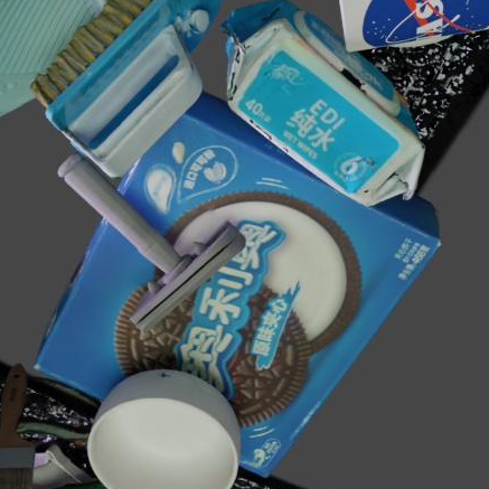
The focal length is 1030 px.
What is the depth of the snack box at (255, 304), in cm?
71.4
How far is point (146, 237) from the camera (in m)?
0.626
